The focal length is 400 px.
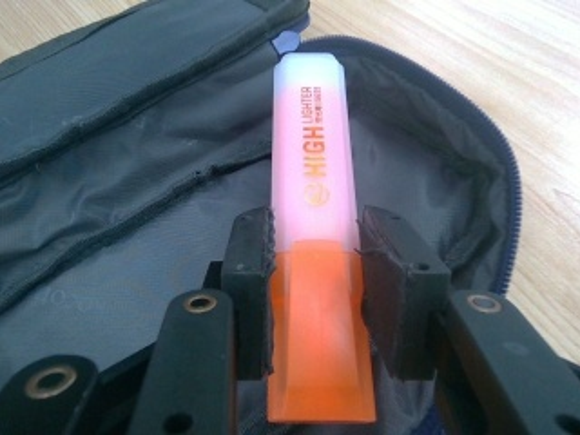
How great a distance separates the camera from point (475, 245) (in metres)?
0.14

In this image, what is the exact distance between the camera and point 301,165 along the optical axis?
0.10 m

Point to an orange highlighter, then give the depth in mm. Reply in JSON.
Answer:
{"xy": [316, 238], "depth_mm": 90}

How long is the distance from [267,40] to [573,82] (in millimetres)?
169

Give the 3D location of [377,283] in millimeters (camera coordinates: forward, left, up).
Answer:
(82, -18, -14)

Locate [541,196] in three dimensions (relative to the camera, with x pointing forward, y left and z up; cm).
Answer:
(17.8, -11.2, 0.9)

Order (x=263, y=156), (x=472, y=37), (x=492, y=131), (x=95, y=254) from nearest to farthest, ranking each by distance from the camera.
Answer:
(x=492, y=131), (x=95, y=254), (x=263, y=156), (x=472, y=37)

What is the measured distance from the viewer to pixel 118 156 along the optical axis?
0.16 m

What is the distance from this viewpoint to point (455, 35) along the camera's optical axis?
0.766 ft

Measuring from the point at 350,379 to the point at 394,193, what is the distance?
0.10 meters

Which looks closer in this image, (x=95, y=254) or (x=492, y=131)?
(x=492, y=131)

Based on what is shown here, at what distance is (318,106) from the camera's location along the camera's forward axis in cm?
11.8

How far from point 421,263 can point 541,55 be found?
0.713ft

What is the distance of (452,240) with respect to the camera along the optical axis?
15.1cm

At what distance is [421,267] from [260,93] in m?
0.13

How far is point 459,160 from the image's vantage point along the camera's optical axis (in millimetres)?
161

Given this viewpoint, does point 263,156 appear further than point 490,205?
Yes

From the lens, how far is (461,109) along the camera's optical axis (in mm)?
144
